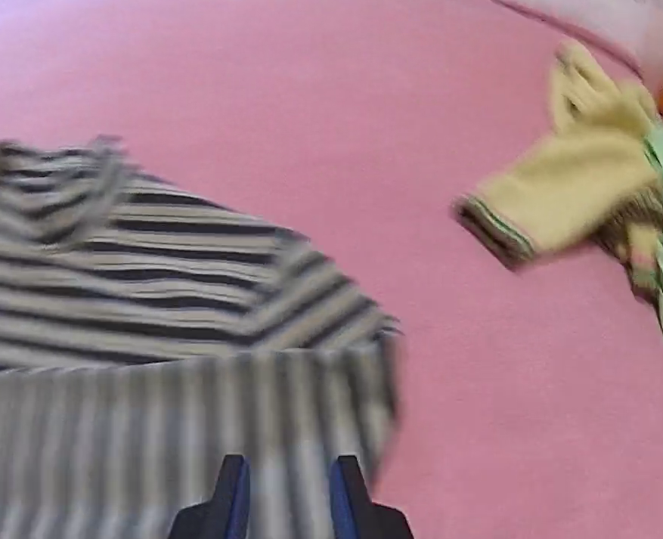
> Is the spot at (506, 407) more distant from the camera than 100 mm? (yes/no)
Yes
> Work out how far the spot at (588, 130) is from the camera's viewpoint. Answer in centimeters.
About 36.3 cm
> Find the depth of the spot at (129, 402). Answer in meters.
About 0.196 m
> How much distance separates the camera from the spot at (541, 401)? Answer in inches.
About 9.4 in
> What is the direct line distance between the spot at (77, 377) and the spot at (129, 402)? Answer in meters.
About 0.033 m
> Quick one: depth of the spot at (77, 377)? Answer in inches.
About 7.9 in
